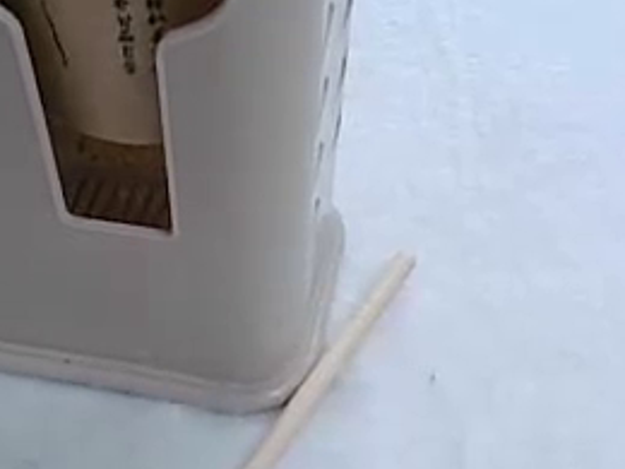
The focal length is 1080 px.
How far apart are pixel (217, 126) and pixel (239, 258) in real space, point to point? 3.5 cm
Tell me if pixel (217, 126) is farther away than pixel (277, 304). no
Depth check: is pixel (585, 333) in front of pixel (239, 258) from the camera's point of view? no
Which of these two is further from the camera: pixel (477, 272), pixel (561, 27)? pixel (561, 27)
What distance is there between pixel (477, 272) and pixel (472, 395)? 3.9 cm
